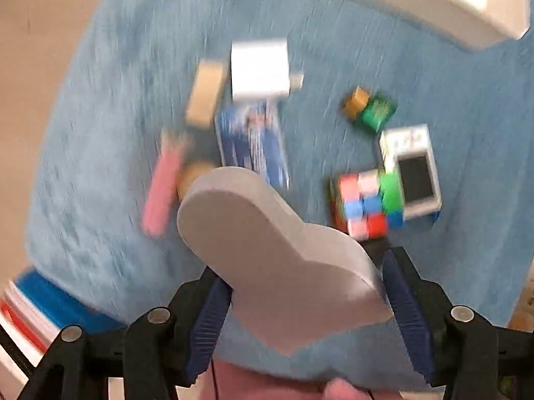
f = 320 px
From the camera's point of view, is the white heart-shaped block at pixel column 276, row 256 or the blue tissue pack farther away?
blue tissue pack
Can you estimate how wide the green bottle actually is in centimeters? Number only.
4.7
How far from the white heart-shaped block at pixel column 276, row 256 is the blue mat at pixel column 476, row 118 in centimeters? Number only.
35.1
Between the tan block at pixel column 205, row 95 and the screen at pixel column 414, row 174, what's the distance in centimeters? Number only.
22.6
